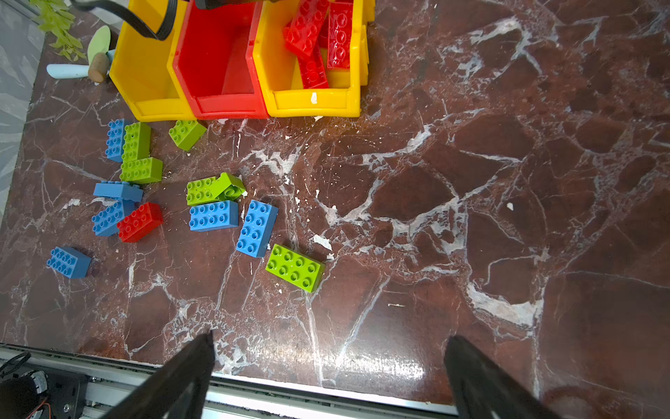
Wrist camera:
Q1. After the gripper moves 10 centimeters in its pointing direction, are the fingertips short of the point level with the red bin near (215, 68)? (Y/N)
A1. Y.

Q2. Which lateral side of the green brick near (298, 269), as seen in the photo, are the fingertips on?
A2. right

Q3. Relative to the green brick near (298, 269), is the red bin near (215, 68) up or down in the image?
A3. up

Q4. Which way do you shift the gripper sideways to narrow the gap between it and the red bin near (215, 68)?
A4. left

Q5. Is the gripper's fingertip position past the green brick near (298, 269) after moving 37 centimeters forward? (Y/N)
A5. Y.

